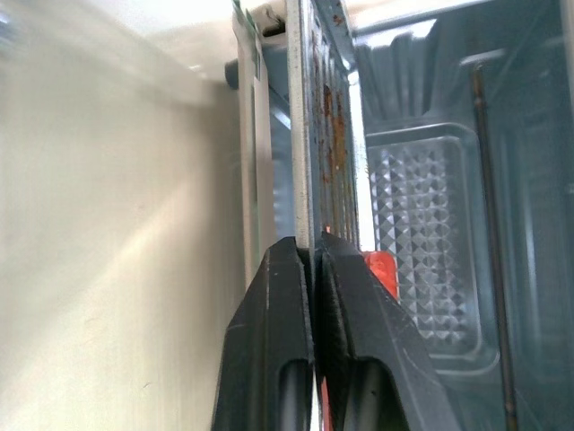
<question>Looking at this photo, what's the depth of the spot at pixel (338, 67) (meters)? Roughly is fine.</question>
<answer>Looks like 0.17 m.</answer>
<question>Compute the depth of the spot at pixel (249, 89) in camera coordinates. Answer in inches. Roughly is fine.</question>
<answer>Close to 7 in.</answer>
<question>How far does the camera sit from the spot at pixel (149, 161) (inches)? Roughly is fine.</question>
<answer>About 7 in from the camera.</answer>
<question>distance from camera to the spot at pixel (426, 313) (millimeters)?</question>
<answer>Maybe 300 mm.</answer>
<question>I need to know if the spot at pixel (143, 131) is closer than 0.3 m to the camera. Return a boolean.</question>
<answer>true</answer>
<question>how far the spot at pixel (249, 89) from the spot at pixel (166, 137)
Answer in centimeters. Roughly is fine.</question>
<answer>Just about 6 cm.</answer>
